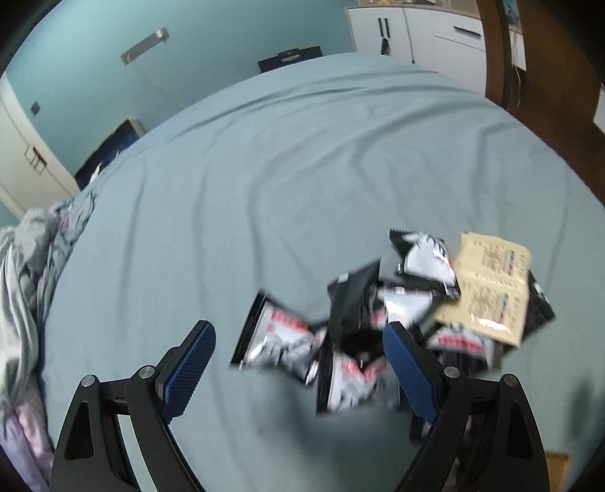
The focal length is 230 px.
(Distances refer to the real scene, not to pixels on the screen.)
Q: how far is it the point at <239, 311> to the point at <470, 254>
A: 211mm
Q: Give me the range from the camera to the point at <170, 177>.
A: 358mm
Q: what is distance of the point at <221, 310> to the camera
A: 205mm
